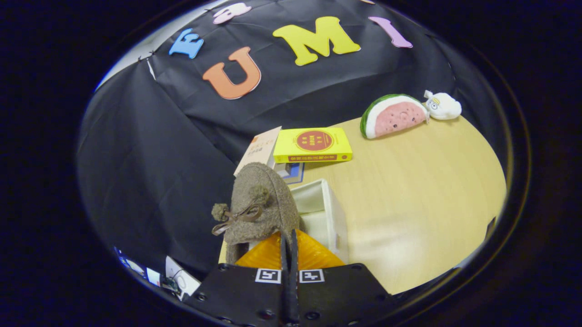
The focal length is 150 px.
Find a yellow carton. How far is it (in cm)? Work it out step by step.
Location: (306, 144)
Opposite edges: (275, 146), (349, 143)
Apparent size = sqrt((349 - 275)**2 + (146 - 143)**2) = 74 px
Physical size ~ 25.9 cm
Depth = focal length * physical size / apparent size = 150 * 25.9 / 74 = 52.5 cm
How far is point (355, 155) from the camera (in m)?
0.486
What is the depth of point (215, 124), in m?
0.801
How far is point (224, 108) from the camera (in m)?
0.729
